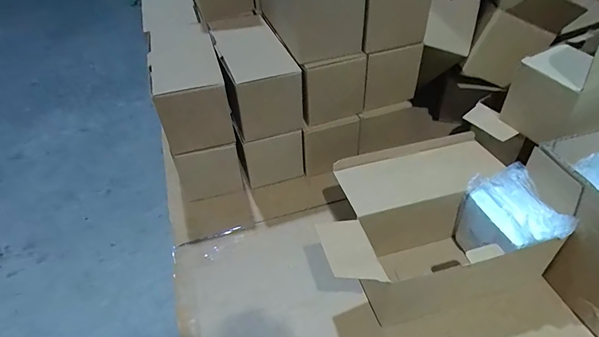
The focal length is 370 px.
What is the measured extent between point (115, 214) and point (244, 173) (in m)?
1.248

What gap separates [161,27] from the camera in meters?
0.804

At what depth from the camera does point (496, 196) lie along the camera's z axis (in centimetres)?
43.7

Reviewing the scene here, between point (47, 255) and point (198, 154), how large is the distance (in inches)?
51.43

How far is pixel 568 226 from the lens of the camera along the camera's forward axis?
0.386 m

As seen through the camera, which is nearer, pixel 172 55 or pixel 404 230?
pixel 404 230

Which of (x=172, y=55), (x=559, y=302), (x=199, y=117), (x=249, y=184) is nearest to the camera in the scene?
(x=559, y=302)

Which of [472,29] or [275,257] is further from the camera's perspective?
[472,29]

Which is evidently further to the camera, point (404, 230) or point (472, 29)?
point (472, 29)

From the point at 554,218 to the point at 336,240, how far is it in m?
0.233

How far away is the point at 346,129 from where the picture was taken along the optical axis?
1.927 ft

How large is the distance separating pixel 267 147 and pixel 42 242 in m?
1.407

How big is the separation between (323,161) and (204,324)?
306mm

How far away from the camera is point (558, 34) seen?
53.7cm

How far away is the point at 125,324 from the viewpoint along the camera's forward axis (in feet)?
4.184

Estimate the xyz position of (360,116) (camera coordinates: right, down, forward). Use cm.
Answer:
(9.6, -8.2, 58.8)

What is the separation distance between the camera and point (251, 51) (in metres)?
0.644

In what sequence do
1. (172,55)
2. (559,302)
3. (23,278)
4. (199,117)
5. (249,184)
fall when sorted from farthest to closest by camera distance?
(23,278) → (172,55) → (249,184) → (199,117) → (559,302)

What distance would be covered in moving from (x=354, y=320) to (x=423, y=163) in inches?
8.78

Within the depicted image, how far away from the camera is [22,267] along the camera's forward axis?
1.423 metres

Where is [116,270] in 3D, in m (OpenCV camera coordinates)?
(-0.688, 0.385, 1.411)

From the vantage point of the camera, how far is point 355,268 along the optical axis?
1.232 feet

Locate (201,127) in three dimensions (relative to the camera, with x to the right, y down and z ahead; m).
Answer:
(-0.148, -0.061, 0.568)
